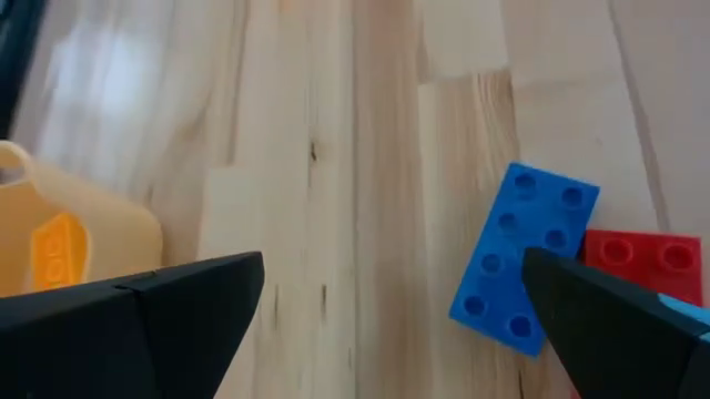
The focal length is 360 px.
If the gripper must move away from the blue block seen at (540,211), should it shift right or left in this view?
left

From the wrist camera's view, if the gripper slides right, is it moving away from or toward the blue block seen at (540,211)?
toward

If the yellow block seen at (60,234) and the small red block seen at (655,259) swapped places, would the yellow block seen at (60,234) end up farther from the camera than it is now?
no

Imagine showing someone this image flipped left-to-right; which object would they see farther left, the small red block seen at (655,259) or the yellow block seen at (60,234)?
the small red block

